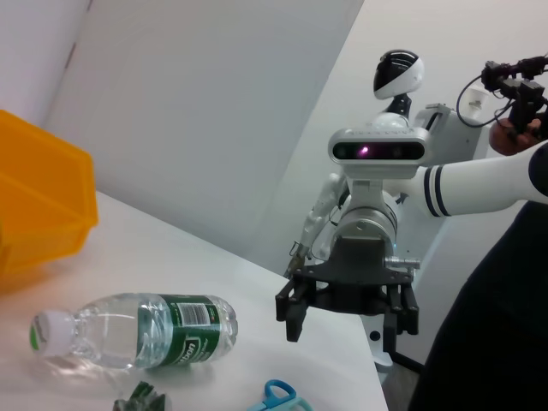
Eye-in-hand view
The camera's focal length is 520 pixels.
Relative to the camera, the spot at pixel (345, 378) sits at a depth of 0.60 meters.
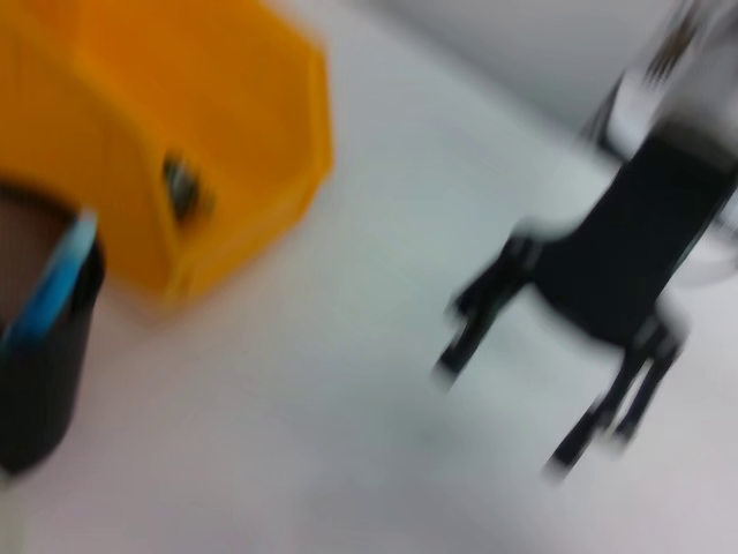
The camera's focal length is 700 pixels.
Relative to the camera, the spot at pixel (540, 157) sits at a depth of 0.71 meters.
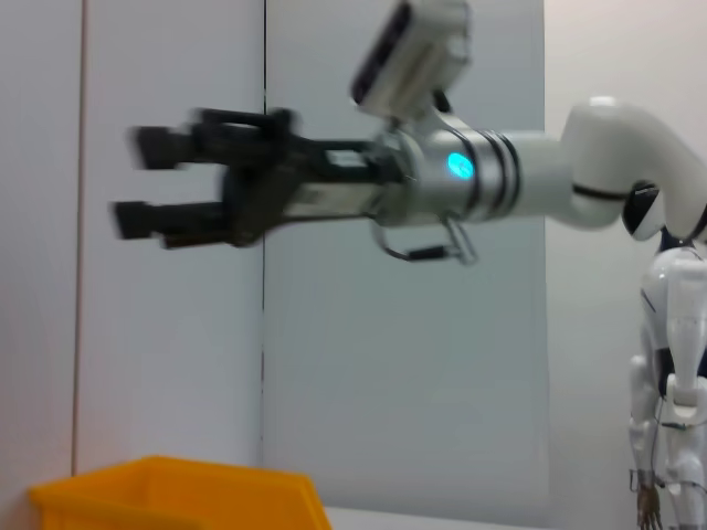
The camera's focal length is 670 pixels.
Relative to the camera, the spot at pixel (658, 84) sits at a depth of 2.71 meters.
